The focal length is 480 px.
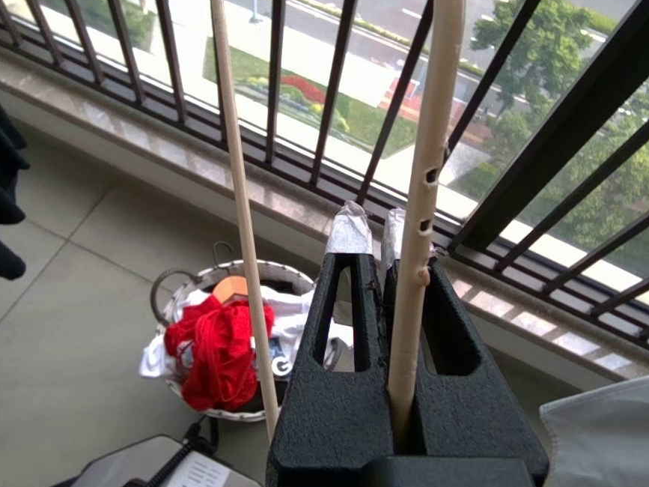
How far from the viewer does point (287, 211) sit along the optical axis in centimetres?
123.0

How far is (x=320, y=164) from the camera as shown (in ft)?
3.741

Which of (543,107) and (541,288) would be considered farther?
(541,288)

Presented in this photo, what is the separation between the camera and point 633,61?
0.660m

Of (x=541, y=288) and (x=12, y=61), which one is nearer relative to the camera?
(x=541, y=288)

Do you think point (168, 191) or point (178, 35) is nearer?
point (178, 35)

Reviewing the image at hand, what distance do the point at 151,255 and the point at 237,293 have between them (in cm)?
48.4

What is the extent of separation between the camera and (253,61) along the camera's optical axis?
1007 mm

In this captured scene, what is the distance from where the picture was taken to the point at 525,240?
3.448ft

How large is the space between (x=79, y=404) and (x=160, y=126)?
743 mm

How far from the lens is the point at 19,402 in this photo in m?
1.245

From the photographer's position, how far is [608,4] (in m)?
0.625

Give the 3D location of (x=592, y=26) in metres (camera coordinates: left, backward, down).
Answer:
(-0.370, -0.661, -0.299)

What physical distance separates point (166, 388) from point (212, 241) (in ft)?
1.412

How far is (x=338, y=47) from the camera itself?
850mm

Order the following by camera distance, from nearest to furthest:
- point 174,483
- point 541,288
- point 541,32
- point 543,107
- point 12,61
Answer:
point 541,32 < point 543,107 < point 174,483 < point 541,288 < point 12,61

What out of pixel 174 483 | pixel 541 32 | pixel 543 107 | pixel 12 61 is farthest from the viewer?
pixel 12 61

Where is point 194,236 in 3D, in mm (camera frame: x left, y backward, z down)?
(386, -1461, -22)

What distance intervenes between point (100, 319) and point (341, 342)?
0.725m

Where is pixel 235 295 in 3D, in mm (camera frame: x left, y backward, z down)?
(192, -1064, 112)

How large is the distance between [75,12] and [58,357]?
2.796ft

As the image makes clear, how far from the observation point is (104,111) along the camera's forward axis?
129.7 centimetres

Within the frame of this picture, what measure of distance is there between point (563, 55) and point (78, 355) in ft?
4.255
